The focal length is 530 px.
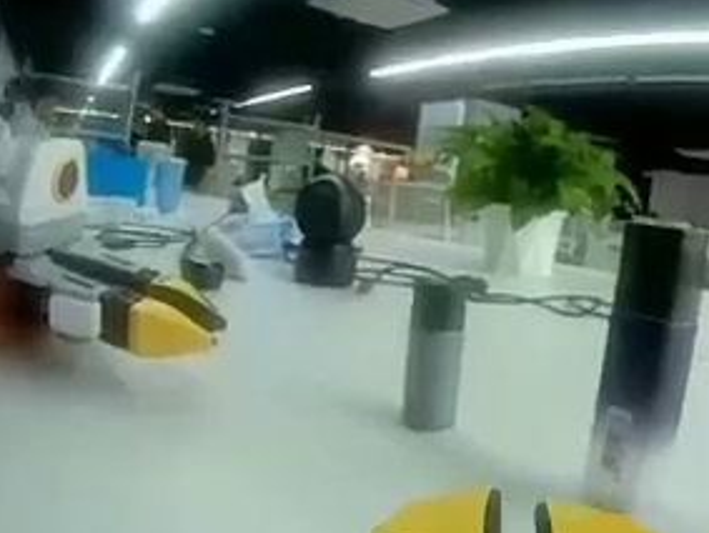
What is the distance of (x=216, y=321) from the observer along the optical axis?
31.1 centimetres

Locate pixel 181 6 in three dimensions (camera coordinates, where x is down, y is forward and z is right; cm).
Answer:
(-233.2, 443.6, -181.7)

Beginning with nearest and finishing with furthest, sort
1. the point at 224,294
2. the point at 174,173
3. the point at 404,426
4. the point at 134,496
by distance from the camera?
the point at 134,496 < the point at 404,426 < the point at 224,294 < the point at 174,173

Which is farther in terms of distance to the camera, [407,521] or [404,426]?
[404,426]

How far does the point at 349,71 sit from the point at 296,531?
5588mm

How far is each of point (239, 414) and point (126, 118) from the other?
542.9cm

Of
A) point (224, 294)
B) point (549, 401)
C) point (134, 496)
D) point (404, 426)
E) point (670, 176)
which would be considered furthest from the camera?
point (670, 176)

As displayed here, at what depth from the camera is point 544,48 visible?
4.043 m

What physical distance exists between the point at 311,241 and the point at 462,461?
47.4 centimetres

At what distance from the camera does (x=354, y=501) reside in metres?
0.186

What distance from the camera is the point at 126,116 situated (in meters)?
4.925

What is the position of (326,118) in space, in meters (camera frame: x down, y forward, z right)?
(-1.516, 5.428, -0.339)

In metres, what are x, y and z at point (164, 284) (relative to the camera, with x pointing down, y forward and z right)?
(0.011, 0.301, -0.115)

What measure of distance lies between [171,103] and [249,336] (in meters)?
5.442

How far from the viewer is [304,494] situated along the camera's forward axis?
0.188 metres

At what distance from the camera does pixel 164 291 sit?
298 mm

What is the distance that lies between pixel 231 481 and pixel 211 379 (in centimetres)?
12.9

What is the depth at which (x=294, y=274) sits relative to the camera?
687 millimetres

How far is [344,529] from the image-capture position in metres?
0.166

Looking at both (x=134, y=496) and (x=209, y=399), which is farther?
(x=209, y=399)

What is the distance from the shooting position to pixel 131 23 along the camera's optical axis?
183.69 inches

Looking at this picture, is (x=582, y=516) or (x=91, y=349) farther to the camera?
(x=91, y=349)

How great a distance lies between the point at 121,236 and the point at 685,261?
0.884 meters
